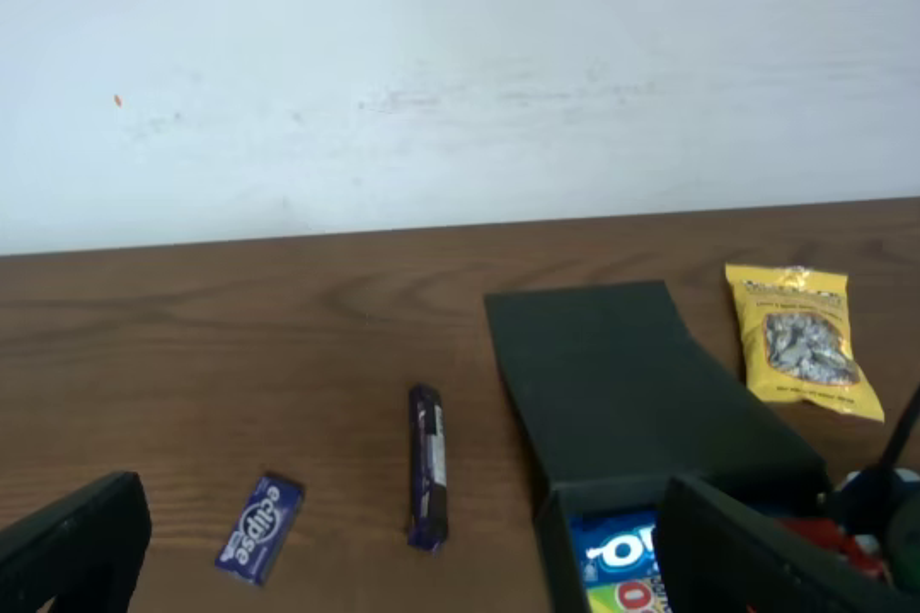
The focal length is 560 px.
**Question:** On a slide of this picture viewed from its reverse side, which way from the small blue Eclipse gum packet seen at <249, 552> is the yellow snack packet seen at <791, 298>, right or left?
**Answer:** left

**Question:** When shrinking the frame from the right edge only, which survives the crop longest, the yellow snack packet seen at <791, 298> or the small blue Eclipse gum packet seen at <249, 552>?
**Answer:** the small blue Eclipse gum packet

